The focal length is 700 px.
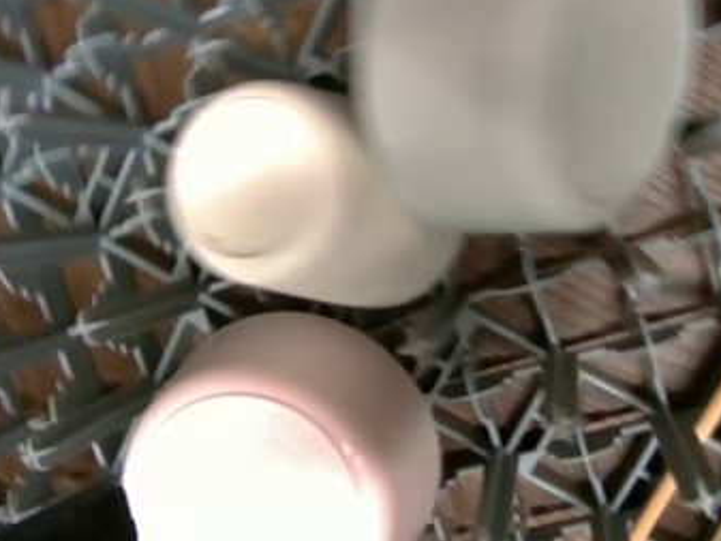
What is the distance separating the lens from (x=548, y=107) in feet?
0.553

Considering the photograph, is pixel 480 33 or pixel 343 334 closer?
pixel 480 33

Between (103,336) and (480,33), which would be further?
(103,336)

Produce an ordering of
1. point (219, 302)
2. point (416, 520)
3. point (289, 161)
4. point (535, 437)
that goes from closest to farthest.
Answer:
1. point (289, 161)
2. point (416, 520)
3. point (535, 437)
4. point (219, 302)

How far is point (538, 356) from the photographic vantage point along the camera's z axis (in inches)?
11.52

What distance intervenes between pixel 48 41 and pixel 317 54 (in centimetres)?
12.8

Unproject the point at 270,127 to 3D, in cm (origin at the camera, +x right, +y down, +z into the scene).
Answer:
(-2.3, -3.9, 19.3)

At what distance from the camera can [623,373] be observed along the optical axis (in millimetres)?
284

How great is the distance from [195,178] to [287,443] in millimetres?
90

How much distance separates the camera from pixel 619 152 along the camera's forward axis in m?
0.194

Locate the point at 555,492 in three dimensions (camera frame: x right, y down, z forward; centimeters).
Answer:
(8.6, 9.8, 29.6)

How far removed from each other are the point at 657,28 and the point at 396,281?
4.49 inches

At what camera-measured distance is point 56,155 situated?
13.17 inches

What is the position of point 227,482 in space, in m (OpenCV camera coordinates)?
(-0.043, 0.071, 0.242)

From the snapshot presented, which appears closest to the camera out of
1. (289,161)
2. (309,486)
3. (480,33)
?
(480,33)

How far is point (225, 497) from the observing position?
24.3 cm

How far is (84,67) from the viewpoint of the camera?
32.3cm

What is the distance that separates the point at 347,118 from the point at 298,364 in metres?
0.090

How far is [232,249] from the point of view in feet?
0.675

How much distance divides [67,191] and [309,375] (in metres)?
0.167

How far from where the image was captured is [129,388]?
32.8 centimetres

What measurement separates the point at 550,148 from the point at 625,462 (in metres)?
0.175

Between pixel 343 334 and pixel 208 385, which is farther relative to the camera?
pixel 343 334
